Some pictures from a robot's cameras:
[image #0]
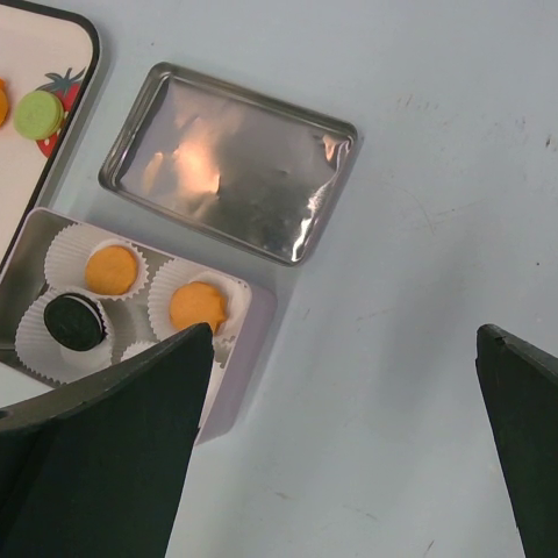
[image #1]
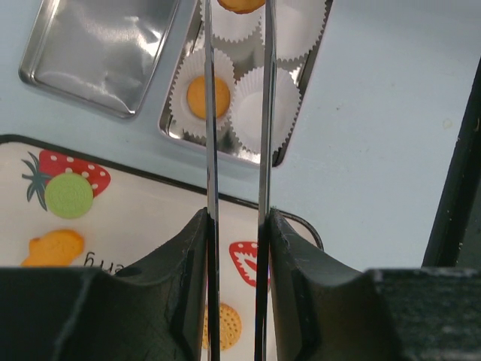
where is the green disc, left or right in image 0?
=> Left
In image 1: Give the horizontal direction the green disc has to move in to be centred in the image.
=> Right
